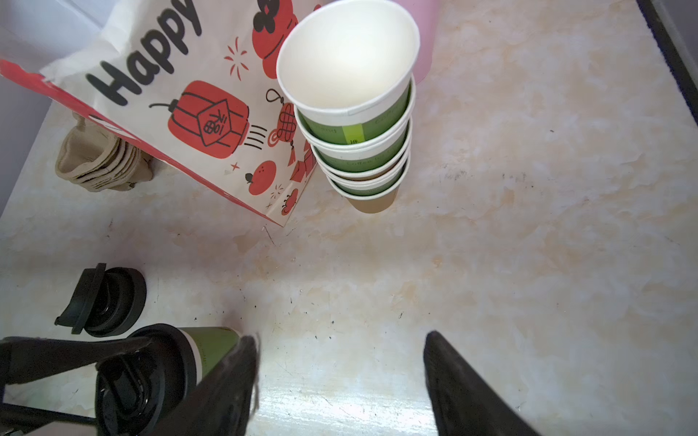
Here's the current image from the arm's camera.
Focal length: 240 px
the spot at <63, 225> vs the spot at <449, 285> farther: the spot at <63, 225>
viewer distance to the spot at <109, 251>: 401 mm
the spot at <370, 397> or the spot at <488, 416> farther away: the spot at <370, 397>
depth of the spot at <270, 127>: 224 mm
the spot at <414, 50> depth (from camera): 140 mm
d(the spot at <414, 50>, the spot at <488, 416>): 154 mm
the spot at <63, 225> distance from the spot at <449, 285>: 647 mm
